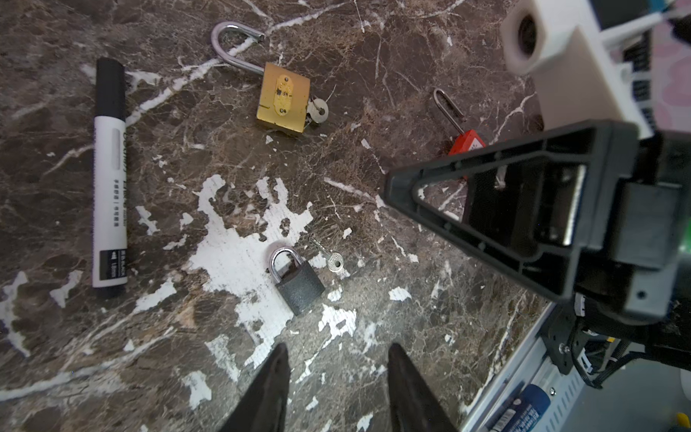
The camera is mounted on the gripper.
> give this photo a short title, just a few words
padlocks and a marker on marble
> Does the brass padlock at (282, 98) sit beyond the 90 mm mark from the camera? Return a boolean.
true
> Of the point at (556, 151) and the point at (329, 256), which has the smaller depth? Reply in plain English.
It's the point at (556, 151).
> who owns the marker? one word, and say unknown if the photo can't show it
unknown
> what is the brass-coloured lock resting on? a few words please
a dark marbled surface
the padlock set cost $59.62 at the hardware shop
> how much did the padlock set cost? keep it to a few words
$59.62
